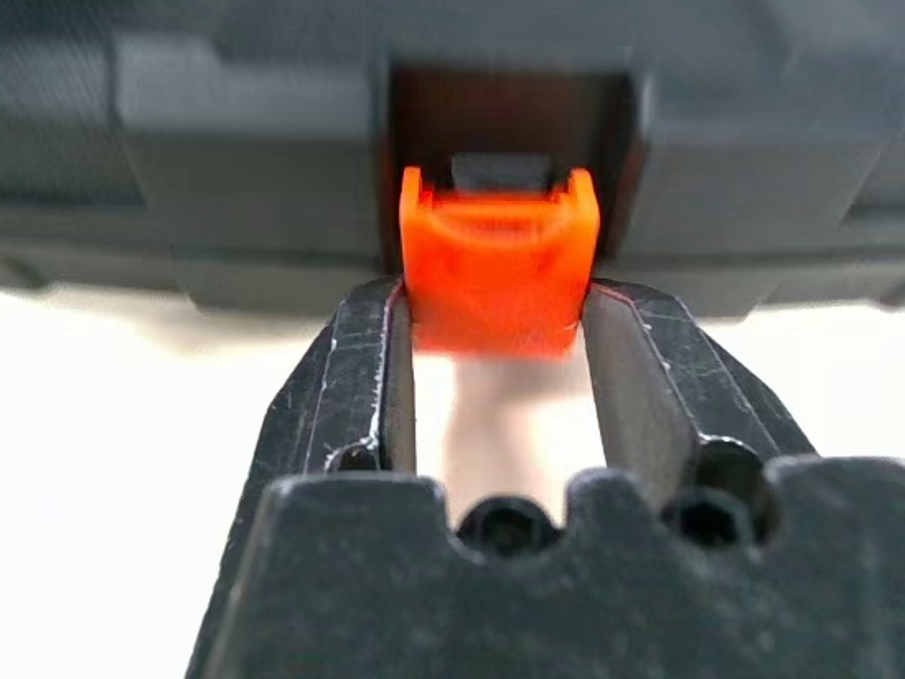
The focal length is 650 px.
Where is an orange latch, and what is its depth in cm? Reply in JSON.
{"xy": [497, 262], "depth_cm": 9.8}
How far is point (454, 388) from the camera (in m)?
0.135
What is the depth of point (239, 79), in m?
0.093
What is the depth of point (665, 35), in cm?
9.9
